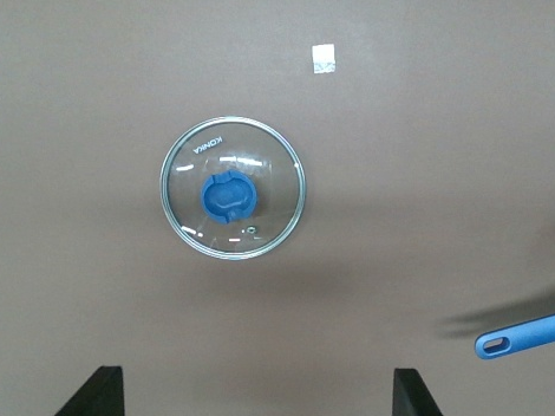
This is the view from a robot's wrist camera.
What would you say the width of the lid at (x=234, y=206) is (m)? 0.172
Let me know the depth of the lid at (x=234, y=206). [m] 0.498
